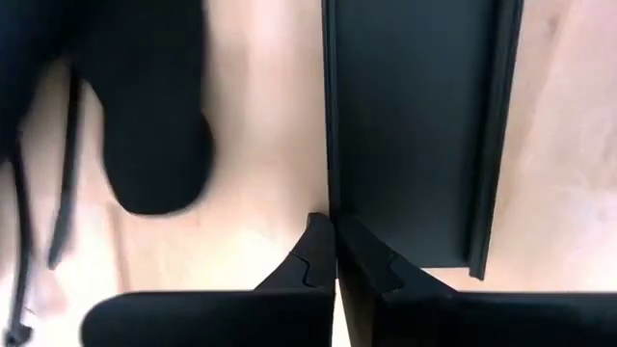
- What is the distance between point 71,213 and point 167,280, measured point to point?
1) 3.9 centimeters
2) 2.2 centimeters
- 1)
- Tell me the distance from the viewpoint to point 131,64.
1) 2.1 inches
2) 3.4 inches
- 2)
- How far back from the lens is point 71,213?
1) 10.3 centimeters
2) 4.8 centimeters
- 1)
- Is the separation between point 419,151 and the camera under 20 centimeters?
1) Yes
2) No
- 1)
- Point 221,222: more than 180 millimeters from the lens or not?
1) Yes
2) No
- 2)
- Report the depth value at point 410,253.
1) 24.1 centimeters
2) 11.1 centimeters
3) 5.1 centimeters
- 2)
